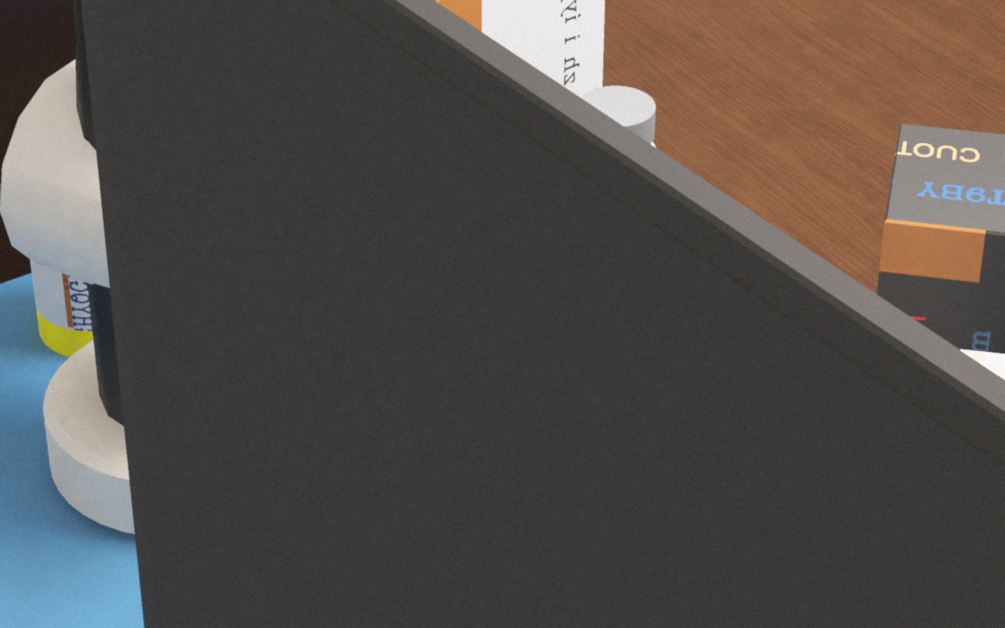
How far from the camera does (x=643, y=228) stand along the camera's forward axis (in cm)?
48.4

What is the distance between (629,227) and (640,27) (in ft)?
8.54

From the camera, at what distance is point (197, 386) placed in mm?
670

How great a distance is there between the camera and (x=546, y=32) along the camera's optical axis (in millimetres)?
1111

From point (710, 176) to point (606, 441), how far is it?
2.31 m

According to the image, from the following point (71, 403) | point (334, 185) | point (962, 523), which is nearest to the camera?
point (962, 523)

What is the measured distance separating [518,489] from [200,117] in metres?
0.12

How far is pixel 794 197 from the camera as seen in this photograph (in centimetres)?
278.7

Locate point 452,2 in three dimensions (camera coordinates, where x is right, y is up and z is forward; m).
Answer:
(-0.020, 0.123, 1.069)

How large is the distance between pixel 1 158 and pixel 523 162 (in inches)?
35.00

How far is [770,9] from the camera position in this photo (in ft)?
10.18

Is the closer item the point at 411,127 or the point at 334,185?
the point at 411,127

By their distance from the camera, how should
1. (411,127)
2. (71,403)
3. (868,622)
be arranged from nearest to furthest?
1. (868,622)
2. (411,127)
3. (71,403)

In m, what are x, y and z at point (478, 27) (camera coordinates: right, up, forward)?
(-0.010, 0.115, 1.084)

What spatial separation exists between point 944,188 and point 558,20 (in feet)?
0.91

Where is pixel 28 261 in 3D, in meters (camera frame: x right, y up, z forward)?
(-0.245, 0.027, 1.401)

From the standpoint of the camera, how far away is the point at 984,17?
3089 mm

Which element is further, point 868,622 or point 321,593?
point 321,593

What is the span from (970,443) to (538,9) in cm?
68.9

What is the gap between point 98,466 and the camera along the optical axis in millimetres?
1034

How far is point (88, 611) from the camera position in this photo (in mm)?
1015

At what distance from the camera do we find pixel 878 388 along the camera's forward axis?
44.5 cm
